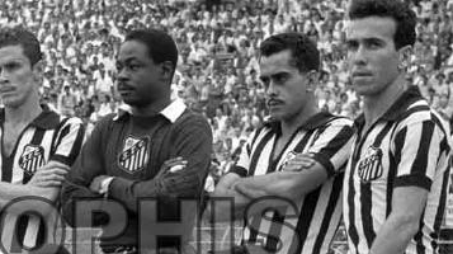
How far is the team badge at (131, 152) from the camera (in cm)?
547.7
